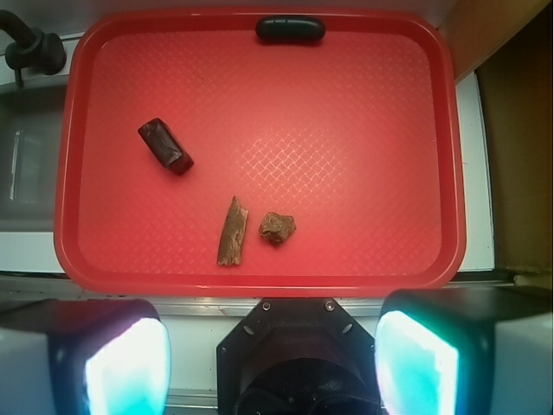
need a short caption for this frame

A robot gripper faces a red tray holding a few small dark and brown objects.

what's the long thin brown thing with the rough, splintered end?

It looks like a small piece of wood or bark.

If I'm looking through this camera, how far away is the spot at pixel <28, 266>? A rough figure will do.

around 31 cm

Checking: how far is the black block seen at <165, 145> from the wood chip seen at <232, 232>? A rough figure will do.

around 11 cm

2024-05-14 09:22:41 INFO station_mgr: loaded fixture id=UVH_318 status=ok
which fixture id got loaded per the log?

UVH_318

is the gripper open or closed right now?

It's open, with the two fingers well apart.

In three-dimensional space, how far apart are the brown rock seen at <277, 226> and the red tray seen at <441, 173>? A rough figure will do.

around 19 cm

